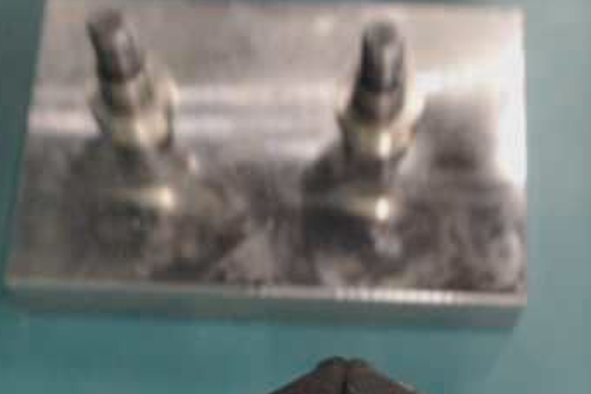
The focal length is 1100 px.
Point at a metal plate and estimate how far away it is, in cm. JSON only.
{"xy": [268, 237], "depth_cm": 31.4}
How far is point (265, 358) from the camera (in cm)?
32.3
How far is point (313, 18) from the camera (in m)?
0.340
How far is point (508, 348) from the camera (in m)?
0.326
